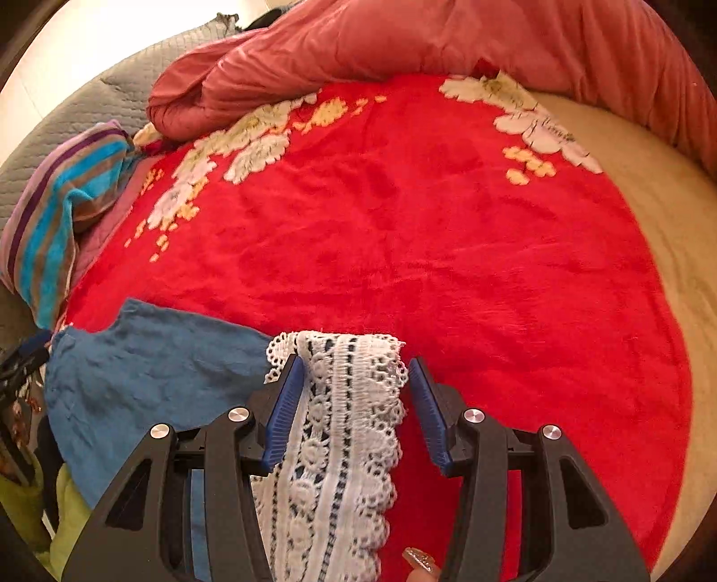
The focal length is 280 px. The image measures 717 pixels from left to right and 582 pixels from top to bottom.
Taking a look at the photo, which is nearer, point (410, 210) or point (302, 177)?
point (410, 210)

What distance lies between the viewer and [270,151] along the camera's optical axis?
31.8cm

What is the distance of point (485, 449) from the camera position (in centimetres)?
5.7

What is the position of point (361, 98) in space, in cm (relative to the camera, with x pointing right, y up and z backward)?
(0.7, 29.0, -33.1)

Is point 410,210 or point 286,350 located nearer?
point 286,350

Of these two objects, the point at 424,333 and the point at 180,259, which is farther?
the point at 180,259

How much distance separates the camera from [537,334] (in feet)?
0.35

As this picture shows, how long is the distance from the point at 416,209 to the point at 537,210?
83 mm

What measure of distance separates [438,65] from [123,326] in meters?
0.54

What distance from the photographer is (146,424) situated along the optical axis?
14.3 centimetres

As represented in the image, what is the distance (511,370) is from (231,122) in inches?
27.95

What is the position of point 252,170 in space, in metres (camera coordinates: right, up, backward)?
(-0.135, 0.160, -0.311)

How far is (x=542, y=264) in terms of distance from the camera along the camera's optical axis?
123mm

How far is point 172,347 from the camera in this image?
17.4 centimetres

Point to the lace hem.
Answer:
(344, 425)

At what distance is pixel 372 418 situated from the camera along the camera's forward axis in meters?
0.10

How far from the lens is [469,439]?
0.07 m

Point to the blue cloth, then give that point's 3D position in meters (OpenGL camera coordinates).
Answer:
[147, 372], at (-0.169, -0.063, -0.168)

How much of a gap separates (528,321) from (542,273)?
3.1 centimetres
